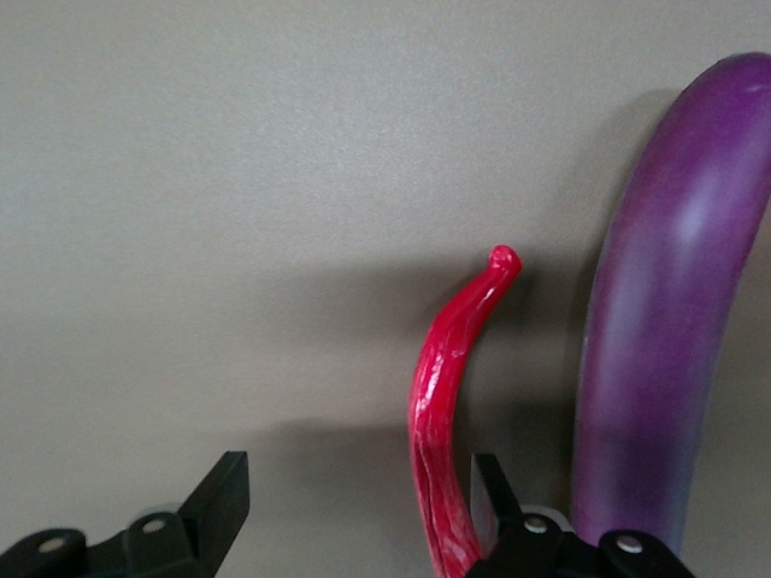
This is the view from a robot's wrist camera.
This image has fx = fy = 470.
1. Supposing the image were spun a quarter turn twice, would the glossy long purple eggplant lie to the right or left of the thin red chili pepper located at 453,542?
left
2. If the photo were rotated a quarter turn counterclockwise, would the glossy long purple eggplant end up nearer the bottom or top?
top
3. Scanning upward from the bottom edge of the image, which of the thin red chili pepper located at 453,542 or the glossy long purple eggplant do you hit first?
the thin red chili pepper
